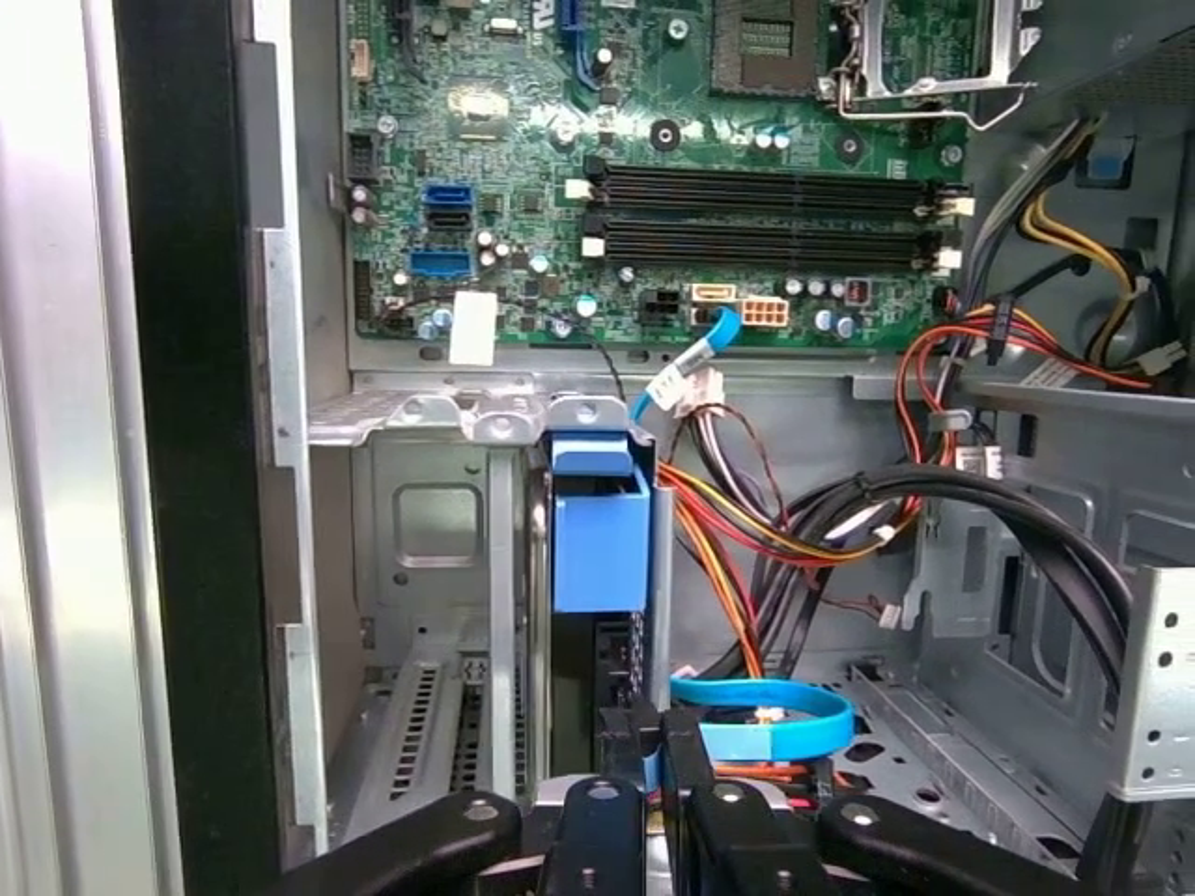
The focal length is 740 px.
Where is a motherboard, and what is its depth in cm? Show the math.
Pixel: (624, 168)
Opposite edges: (346, 175), (960, 175)
Size in pixels = 960 - 346 = 614 px
Physical size ~ 24.2 cm
Depth = focal length * physical size / size in pixels = 740 * 24.2 / 614 = 29.2 cm
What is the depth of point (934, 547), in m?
0.279
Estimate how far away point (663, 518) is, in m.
0.173
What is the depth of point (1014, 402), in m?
0.269
